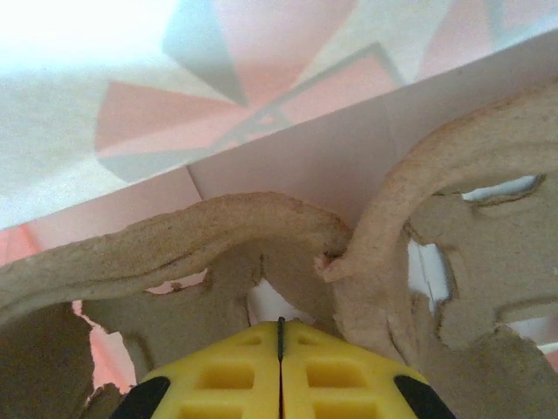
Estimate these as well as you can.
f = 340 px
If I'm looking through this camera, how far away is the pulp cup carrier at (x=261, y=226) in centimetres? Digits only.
8.1
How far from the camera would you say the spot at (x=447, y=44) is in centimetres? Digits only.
9.1
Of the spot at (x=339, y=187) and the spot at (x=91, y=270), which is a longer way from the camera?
spot at (x=339, y=187)
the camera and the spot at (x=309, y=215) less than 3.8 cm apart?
No.
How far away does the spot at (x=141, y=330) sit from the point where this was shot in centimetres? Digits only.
11.1
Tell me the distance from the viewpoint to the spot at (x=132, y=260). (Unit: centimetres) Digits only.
7.8
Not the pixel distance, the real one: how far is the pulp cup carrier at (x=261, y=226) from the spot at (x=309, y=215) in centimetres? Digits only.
1.2
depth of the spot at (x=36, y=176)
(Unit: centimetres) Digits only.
11.6
